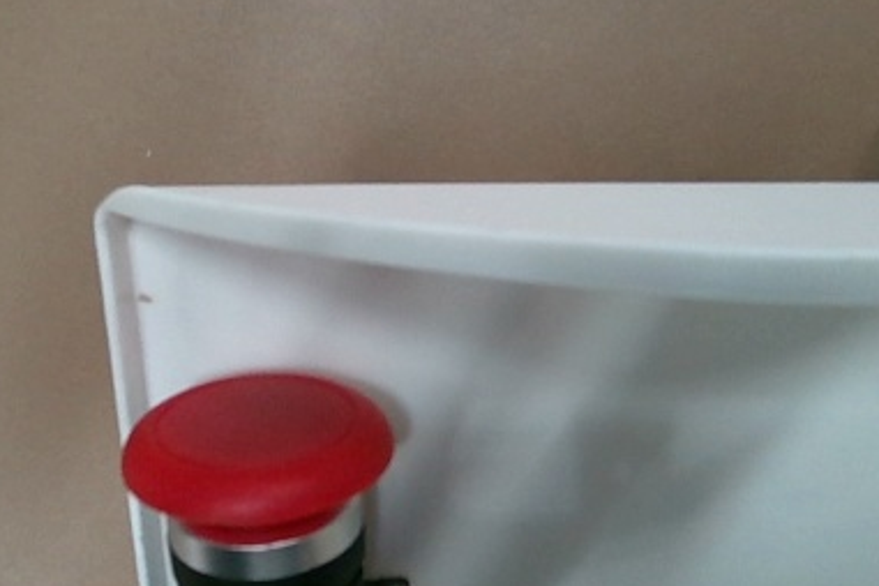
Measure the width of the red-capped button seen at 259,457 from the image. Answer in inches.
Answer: 1.5
